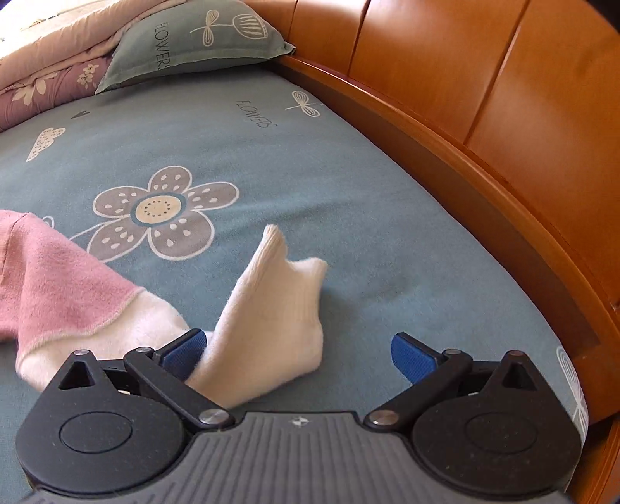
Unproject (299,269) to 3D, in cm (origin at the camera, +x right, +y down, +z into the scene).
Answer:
(-0.1, 0.2, 17.5)

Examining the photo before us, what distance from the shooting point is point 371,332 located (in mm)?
193

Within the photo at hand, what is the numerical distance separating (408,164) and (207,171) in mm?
260

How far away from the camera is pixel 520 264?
0.246 m

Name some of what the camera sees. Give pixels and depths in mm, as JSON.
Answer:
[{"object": "wooden headboard", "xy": [484, 128], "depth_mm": 252}]

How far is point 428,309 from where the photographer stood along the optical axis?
212 millimetres

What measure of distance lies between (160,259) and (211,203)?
0.079 m

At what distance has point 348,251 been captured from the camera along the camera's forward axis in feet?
0.796

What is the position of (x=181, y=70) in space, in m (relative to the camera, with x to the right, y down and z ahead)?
(-0.259, -0.427, 0.485)

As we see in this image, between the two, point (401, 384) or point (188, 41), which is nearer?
point (401, 384)

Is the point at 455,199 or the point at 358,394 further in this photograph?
the point at 455,199

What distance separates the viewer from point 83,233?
220 millimetres

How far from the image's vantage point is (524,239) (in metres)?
0.234

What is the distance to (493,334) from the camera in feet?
0.667

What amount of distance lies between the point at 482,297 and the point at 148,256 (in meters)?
0.295

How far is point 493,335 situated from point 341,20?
53.8 centimetres

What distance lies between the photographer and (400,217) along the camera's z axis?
28.6 centimetres

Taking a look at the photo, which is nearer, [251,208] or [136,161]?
[251,208]
